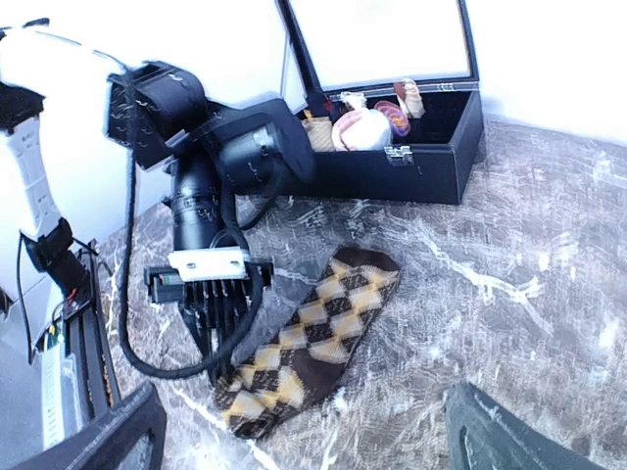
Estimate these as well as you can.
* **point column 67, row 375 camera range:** 33.0 cm
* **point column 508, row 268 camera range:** 26.3 cm
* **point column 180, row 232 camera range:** 25.1 cm
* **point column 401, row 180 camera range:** 37.9 cm
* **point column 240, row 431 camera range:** 21.8 cm
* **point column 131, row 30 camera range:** 60.3 cm
